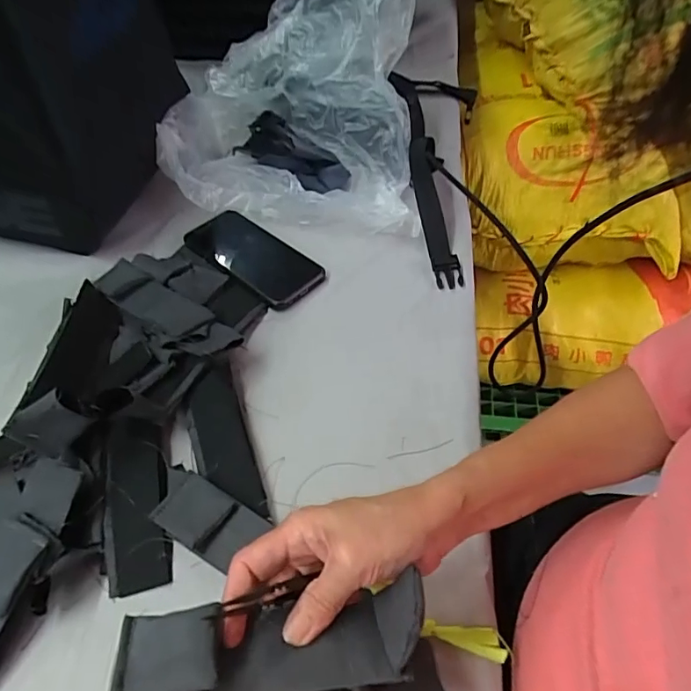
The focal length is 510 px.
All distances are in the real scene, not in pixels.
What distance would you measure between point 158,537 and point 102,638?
76 mm

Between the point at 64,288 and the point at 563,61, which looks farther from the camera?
the point at 563,61

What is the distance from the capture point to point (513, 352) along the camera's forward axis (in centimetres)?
101.4

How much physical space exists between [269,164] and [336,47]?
0.161 m

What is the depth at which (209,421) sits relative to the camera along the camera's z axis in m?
0.444

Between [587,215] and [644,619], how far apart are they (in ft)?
2.480

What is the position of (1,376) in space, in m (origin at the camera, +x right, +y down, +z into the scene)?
(-0.337, 0.031, 0.497)

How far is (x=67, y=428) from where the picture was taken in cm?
38.2

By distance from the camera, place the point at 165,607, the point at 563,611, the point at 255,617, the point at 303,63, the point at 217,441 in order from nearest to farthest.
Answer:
the point at 255,617
the point at 563,611
the point at 165,607
the point at 217,441
the point at 303,63

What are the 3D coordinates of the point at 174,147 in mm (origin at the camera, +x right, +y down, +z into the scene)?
(-200, -232, 594)

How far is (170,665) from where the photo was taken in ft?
0.799

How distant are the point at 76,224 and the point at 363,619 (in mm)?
487

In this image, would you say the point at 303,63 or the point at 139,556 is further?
the point at 303,63

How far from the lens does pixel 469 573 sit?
1.255ft

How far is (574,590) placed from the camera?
13.41 inches

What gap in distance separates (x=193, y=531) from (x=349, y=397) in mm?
183

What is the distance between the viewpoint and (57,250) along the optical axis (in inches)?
22.91

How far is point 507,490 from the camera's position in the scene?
0.323 meters

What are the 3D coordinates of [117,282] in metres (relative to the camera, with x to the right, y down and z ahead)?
(-0.238, -0.066, 0.530)

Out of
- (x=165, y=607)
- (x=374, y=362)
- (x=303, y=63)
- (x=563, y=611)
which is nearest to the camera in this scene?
(x=563, y=611)

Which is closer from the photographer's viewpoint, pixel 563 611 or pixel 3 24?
pixel 563 611

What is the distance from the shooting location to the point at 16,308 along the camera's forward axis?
558 millimetres

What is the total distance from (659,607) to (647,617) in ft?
0.048
